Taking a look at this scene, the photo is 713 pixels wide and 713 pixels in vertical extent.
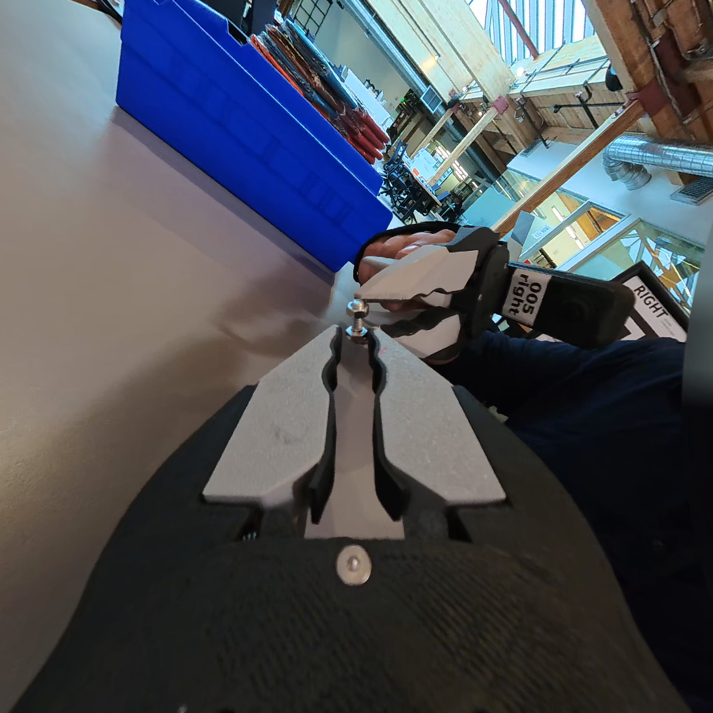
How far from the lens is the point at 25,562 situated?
0.09 metres

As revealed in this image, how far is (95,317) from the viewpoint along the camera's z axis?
15.2 cm

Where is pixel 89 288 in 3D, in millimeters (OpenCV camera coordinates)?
(-142, -36, 159)

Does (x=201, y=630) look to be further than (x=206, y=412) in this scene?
No

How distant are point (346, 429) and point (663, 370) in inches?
14.16

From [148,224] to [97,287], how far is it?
0.265ft

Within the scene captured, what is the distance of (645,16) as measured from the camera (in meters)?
2.83

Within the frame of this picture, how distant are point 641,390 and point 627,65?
475.4cm

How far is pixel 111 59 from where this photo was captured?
0.34 meters

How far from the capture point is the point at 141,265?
19.1cm

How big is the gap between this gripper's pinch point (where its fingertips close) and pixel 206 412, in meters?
0.09

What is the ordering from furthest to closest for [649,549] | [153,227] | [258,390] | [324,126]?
[324,126] → [649,549] → [153,227] → [258,390]

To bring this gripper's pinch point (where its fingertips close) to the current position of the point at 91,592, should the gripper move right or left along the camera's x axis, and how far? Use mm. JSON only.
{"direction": "left", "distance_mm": 43}

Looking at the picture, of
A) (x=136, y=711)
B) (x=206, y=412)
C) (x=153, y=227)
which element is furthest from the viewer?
(x=153, y=227)

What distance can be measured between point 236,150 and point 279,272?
0.426 ft

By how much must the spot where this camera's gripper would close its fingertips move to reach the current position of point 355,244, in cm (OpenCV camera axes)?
(0.0, -11.9, 20.2)

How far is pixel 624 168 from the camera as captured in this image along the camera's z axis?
390.4 centimetres

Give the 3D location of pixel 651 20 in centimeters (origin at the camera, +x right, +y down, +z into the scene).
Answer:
(280.1, -318.5, 284.0)

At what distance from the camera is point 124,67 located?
0.27 metres

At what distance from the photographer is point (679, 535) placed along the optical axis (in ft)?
0.80

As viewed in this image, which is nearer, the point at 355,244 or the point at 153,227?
the point at 153,227

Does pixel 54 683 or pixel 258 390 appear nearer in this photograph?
pixel 54 683

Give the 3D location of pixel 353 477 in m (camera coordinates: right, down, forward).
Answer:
(-0.002, 0.082, 0.201)

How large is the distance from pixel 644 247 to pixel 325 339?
5.67 metres

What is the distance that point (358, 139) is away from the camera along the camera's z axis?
163.4cm

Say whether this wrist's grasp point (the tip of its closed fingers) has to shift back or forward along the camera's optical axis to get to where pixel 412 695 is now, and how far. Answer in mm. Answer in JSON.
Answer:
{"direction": "back", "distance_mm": 115}

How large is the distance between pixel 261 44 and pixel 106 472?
192.7cm
